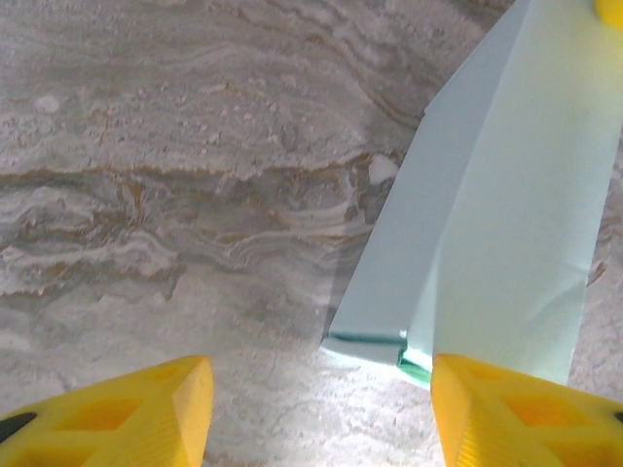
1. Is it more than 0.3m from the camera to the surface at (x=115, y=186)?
No.
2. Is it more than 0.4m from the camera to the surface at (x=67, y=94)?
No.
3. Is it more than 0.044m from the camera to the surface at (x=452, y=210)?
Yes.
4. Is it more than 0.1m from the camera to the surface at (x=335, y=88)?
Yes.
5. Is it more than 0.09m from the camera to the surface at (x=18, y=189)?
Yes.
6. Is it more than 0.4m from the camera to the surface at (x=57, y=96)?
No.
